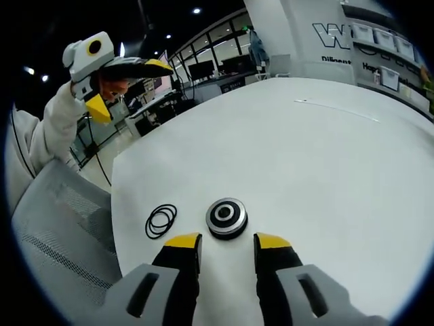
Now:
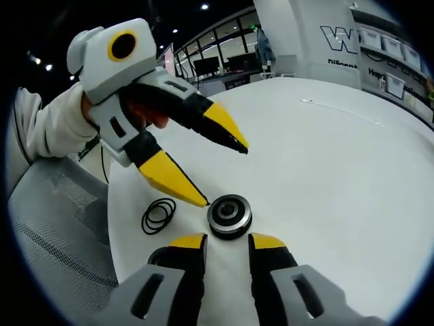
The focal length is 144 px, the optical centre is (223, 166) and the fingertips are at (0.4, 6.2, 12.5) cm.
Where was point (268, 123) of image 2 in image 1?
[263, 125]
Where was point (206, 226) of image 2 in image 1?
[205, 228]
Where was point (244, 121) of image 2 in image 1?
[239, 124]
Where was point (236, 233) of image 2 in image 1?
[233, 233]
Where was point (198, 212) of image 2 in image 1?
[197, 215]
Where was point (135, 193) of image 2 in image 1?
[138, 200]
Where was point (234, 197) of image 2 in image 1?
[230, 200]
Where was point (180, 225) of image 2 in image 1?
[181, 228]
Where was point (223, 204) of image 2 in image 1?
[220, 207]
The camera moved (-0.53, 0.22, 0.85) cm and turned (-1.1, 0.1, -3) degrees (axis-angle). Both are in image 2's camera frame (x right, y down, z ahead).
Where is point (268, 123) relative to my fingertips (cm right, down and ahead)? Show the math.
In image 1: (263, 125)
Lens distortion: small
With the camera's turn undone = (263, 125) rotated by (1.1, -0.1, 3) degrees = (265, 124)
Disparity in x = 265 - 268 = -3 px, too small to triangulate
Depth ~ 28.5 cm
Right of the camera ~ 9.4 cm
Down from the camera ~ -9.2 cm
From the fingertips = (right, down, depth) - fingertips = (9.4, -9.2, 28.5) - (0.4, 6.2, 12.5) = (9.0, -15.4, 16.0) cm
Between the fingers? no
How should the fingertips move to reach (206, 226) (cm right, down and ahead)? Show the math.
In image 1: (205, 228)
Lens distortion: small
With the camera's turn undone = (205, 228) rotated by (1.1, -0.1, 3) degrees = (202, 224)
Disparity in x = 202 - 206 = -4 px, too small to triangulate
Depth ~ 14.0 cm
Right of the camera ~ -1.8 cm
Down from the camera ~ 6.2 cm
From the fingertips = (right, down, depth) - fingertips = (-1.8, 6.2, 14.0) - (0.4, 6.2, 12.5) = (-2.2, 0.0, 1.5) cm
Between the fingers? maybe
